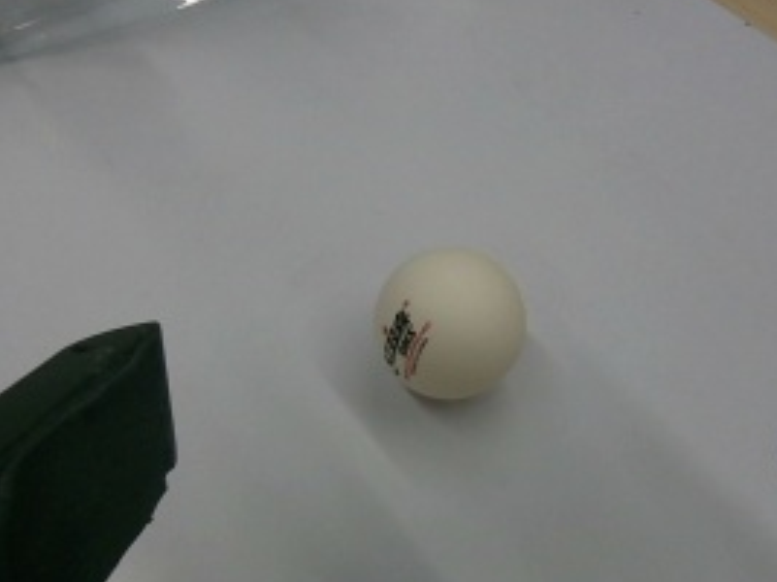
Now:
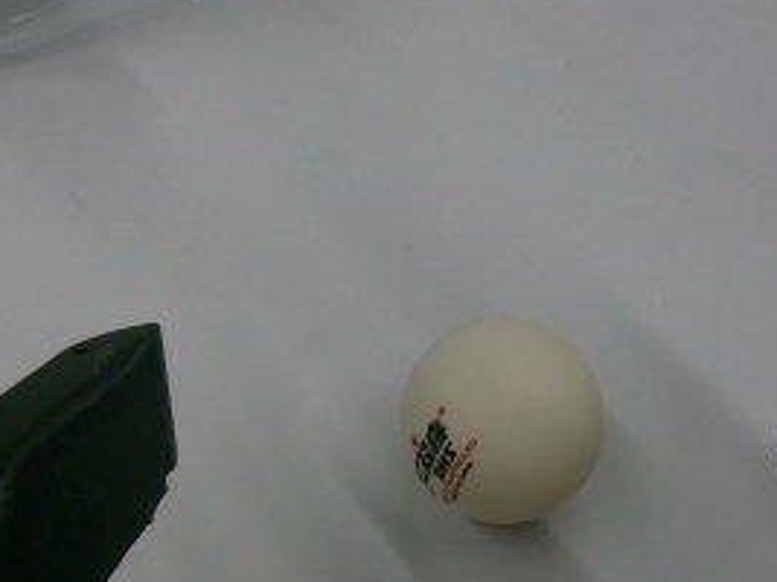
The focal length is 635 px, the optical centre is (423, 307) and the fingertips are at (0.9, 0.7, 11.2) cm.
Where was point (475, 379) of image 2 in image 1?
[431, 282]
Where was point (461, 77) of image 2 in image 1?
[428, 85]
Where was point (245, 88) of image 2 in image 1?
[249, 84]
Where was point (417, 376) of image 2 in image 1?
[387, 286]
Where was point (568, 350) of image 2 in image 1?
[502, 274]
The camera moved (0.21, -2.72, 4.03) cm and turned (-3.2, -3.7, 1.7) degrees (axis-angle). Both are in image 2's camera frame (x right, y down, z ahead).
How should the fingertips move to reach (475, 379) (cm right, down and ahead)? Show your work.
In image 1: (431, 282)
Lens distortion: small
Corrected for the turn = (431, 282) rotated by (3.2, 3.7, -1.7) degrees = (471, 245)
Shift in y = 245 - 379 = -134 px
Pixels from centre = 245 - 307 = -62 px
Depth = (focal length * move down - pixels from centre * move ahead) / shift = (635 * (-2.72) - (-62) * 4.03) / (-134) = (-1727.2 - (-249.86)) / (-134) = -1477.34 / (-134) = 11.0 cm
Right of the camera = (x - centre x) * depth / focal length = (475 - 423) * 11.0 / 635 = 0.9 cm
Down from the camera = (y - centre y) * depth / focal length = (379 - 307) * 11.0 / 635 = 1.2 cm
From the fingertips = (right, down, depth) - fingertips = (0.9, 1.2, 11.0) - (0.9, 0.7, 11.2) = (0.0, 0.5, -0.2) cm
Between the fingers? yes
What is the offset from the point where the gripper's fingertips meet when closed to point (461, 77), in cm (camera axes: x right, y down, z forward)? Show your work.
In image 1: (428, 85)
Lens distortion: small
Corrected for the turn = (428, 85) rotated by (3.2, 3.7, -1.7) degrees = (462, 43)
Shift in y = 43 - 77 = -34 px
Pixels from centre = 43 - 307 = -264 px
Depth = (focal length * move down - pixels from centre * move ahead) / shift = (635 * (-2.72) - (-264) * 4.03) / (-34) = (-1727.2 - (-1063.92)) / (-34) = -663.28 / (-34) = 19.5 cm
Right of the camera = (x - centre x) * depth / focal length = (461 - 423) * 19.5 / 635 = 1.2 cm
Down from the camera = (y - centre y) * depth / focal length = (77 - 307) * 19.5 / 635 = -7.1 cm
From the fingertips = (right, down, depth) - fingertips = (1.2, -7.1, 19.5) - (0.9, 0.7, 11.2) = (0.3, -7.8, 8.3) cm
Between the fingers? no
